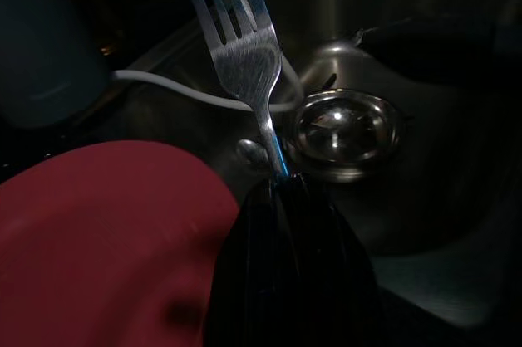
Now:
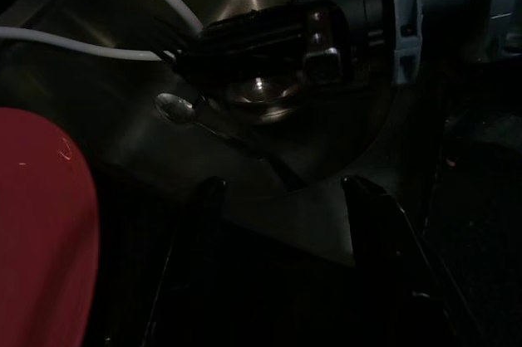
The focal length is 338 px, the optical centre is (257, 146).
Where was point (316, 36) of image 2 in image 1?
moved
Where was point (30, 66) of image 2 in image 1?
[149, 104]
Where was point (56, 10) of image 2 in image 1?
[175, 60]
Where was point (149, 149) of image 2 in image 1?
hidden
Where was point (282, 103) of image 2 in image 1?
[359, 166]
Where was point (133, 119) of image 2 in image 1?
[215, 159]
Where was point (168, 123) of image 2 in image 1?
[245, 167]
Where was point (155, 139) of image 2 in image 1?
[232, 180]
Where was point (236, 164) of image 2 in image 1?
hidden
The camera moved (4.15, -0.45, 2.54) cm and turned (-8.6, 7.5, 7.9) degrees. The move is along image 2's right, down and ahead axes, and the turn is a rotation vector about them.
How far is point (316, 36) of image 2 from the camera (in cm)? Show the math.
In image 1: it moved, so can't triangulate
Estimated depth: about 12.4 cm
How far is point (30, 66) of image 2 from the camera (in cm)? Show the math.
In image 1: (149, 104)
Lens distortion: small
Corrected for the turn = (149, 104) rotated by (8.6, -7.5, -7.9) degrees = (85, 67)
Disparity in x = 85 - 30 = 55 px
Pixels from centre = 85 - 257 = -172 px
Depth = (focal length * move right - pixels from centre * move ahead) / disparity = (338 * 4.15 - (-172) * 2.54) / 55 = (1402.7 - (-436.88)) / 55 = 1839.58 / 55 = 33.4 cm
